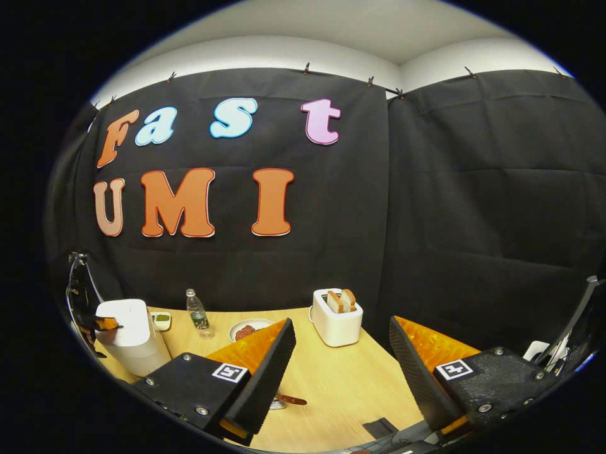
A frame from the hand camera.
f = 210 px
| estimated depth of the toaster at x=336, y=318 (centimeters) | 53 |
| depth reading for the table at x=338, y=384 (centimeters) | 38 |
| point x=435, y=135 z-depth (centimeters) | 68 |
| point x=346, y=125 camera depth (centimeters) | 83 |
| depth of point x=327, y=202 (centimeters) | 86 |
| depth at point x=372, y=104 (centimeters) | 85 |
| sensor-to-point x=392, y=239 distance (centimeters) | 91 |
